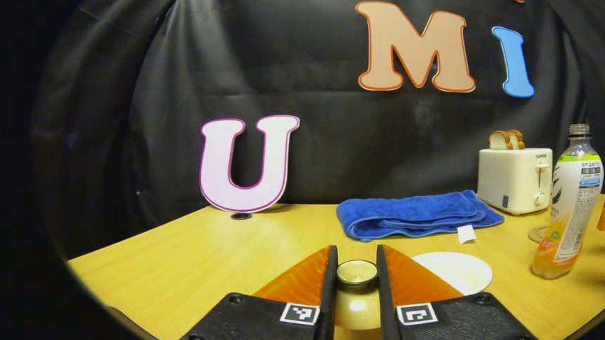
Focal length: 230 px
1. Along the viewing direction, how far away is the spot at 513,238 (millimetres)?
226 mm
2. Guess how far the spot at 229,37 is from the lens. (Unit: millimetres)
563 mm
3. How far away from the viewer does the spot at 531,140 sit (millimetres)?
417 mm
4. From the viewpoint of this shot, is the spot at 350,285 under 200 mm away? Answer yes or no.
yes
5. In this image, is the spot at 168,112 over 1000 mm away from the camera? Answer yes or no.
no
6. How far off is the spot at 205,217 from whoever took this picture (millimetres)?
512 mm
